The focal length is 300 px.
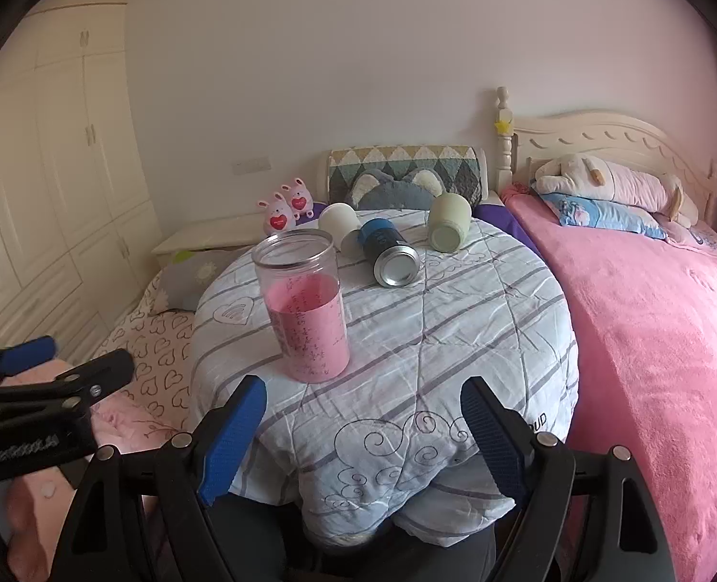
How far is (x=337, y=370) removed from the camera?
27.4 centimetres

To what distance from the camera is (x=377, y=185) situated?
3.677ft

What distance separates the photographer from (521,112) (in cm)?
104.6

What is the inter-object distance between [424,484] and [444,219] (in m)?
0.373

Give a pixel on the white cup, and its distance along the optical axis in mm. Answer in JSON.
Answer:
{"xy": [340, 223], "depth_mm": 481}

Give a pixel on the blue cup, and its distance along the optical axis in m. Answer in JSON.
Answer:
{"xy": [389, 252], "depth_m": 0.374}

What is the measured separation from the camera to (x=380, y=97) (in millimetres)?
1171

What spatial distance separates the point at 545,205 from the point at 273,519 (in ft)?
4.560

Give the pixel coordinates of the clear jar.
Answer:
[305,305]

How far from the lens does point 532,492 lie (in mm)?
51

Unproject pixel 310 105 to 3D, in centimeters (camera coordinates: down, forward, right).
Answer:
(-92.2, 124.9, -24.0)

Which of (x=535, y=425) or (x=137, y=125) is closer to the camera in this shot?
(x=535, y=425)

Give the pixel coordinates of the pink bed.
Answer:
(656, 339)

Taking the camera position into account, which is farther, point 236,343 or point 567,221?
point 567,221

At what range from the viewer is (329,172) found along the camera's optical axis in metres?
1.245

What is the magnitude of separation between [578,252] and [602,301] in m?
0.256

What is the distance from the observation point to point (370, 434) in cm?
22.7

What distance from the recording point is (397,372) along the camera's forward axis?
0.272 m

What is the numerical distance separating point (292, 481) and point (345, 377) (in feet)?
0.693

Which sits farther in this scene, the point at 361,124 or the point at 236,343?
the point at 361,124

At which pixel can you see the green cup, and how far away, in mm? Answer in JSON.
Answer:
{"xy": [447, 226], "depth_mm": 441}

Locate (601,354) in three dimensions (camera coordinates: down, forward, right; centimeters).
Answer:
(12.1, 43.7, 48.9)
